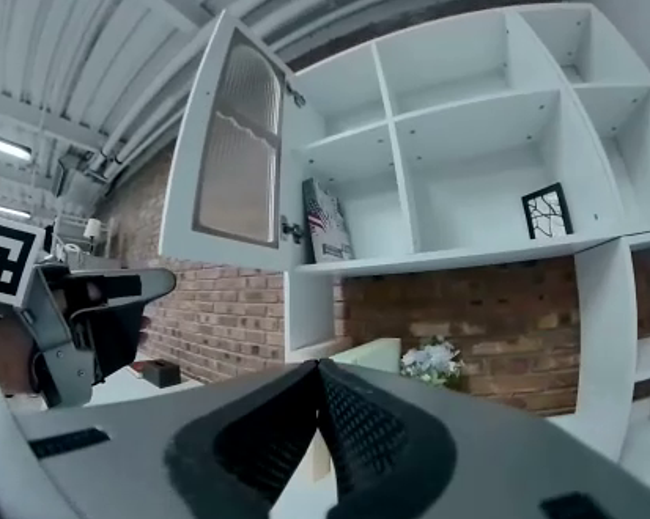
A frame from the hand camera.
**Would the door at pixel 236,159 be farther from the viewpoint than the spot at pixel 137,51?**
No.

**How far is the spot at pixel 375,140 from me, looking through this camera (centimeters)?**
Roughly 54.2 cm.

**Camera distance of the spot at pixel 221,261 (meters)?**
Roughly 0.393 m.

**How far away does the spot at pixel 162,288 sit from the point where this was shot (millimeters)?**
Roughly 197 mm.

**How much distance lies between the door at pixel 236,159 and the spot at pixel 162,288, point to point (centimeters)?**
Roughly 33.2 cm.

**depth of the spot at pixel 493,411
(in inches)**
Roughly 2.4 in.

